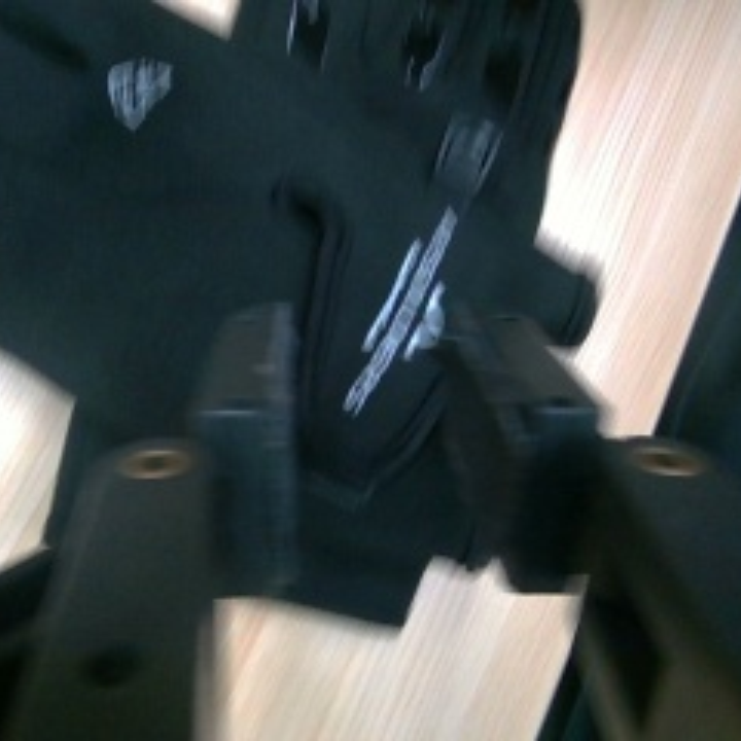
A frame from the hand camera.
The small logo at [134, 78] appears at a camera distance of 6 inches.
